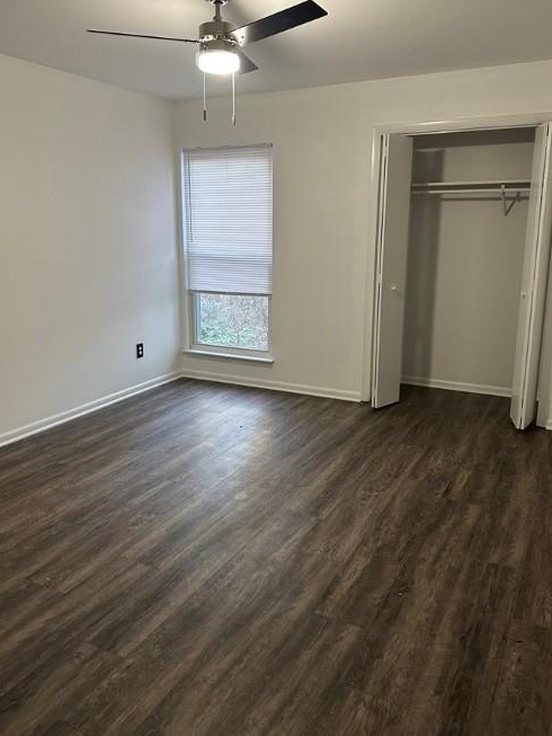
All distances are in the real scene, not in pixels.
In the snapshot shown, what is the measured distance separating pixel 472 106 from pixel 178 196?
2701mm

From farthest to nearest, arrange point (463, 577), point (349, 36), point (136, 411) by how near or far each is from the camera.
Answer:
1. point (136, 411)
2. point (349, 36)
3. point (463, 577)

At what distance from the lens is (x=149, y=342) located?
5243 millimetres

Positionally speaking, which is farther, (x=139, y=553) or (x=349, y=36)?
(x=349, y=36)

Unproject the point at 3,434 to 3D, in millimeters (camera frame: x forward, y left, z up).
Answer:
(3923, 1906, -463)

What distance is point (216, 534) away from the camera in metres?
2.84

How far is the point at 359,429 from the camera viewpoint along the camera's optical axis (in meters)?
4.28

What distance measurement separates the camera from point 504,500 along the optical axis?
3.22 metres

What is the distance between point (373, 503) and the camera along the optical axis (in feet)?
10.5

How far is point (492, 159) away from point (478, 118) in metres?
0.82

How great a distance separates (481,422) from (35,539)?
3273mm

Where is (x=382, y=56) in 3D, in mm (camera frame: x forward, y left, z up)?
(3636, -700, 2045)

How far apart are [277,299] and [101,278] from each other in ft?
5.08

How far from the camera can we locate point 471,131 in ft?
14.3

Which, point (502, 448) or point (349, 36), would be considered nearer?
point (349, 36)

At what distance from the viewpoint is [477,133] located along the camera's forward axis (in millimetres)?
4769

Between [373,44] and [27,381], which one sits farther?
[27,381]

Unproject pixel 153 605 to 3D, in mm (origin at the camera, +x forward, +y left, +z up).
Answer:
(2323, 499, -966)

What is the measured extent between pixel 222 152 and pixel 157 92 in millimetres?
743

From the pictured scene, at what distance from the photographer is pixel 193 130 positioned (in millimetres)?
5112

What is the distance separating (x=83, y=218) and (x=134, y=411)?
1.61 m

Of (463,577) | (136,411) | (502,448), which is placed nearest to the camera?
(463,577)

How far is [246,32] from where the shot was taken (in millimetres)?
2499
